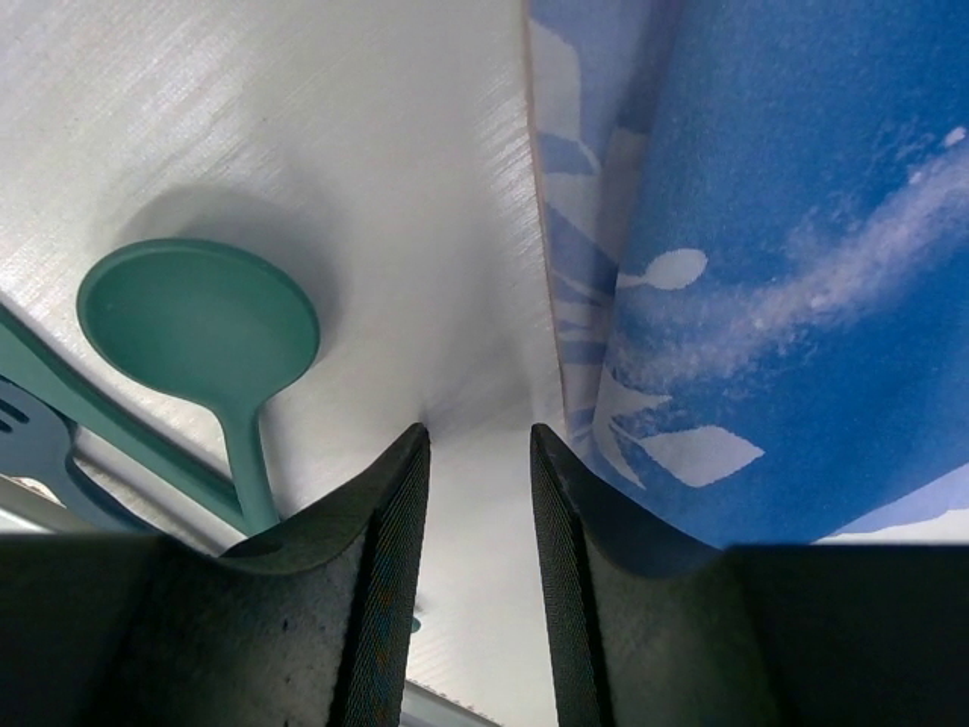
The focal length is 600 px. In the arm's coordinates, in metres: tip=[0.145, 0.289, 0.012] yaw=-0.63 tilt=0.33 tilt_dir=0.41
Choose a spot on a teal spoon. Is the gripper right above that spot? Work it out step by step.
Teal spoon: at (206, 324)
Spot straight below the gripper: (474, 429)
Gap right in the image ~ -0.053 m
Gap up in the image ~ 0.039 m
Image right, in the arm's axes = (cos(yaw), sin(yaw)) = (cos(-0.63), sin(-0.63)) = (0.808, -0.589)
Image up, in the arm's axes = (-sin(yaw), cos(yaw)) = (0.589, 0.808)
Move = gap right * image right + gap up * image up = -0.053 * (0.808, -0.589) + 0.039 * (0.589, 0.808) = (-0.020, 0.063) m
New position = tip + move = (0.145, 0.289) + (-0.020, 0.063) = (0.125, 0.352) m
Length of the move = sqrt((-0.020)**2 + 0.063**2) = 0.066 m
Lined up (within 0.02 m)? 0.066 >= 0.02, so no
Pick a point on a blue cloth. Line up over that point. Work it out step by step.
Blue cloth: at (754, 159)
Spot straight below the gripper: (474, 429)
Gap right in the image ~ 0.041 m
Gap up in the image ~ 0.073 m
Image right, in the arm's axes = (cos(yaw), sin(yaw)) = (cos(-0.63), sin(-0.63)) = (0.808, -0.589)
Image up, in the arm's axes = (-sin(yaw), cos(yaw)) = (0.589, 0.808)
Move = gap right * image right + gap up * image up = 0.041 * (0.808, -0.589) + 0.073 * (0.589, 0.808) = (0.076, 0.035) m
New position = tip + move = (0.145, 0.289) + (0.076, 0.035) = (0.221, 0.324) m
Length of the move = sqrt(0.076**2 + 0.035**2) = 0.084 m
Already lined up (within 0.02 m)? 0.084 >= 0.02, so no
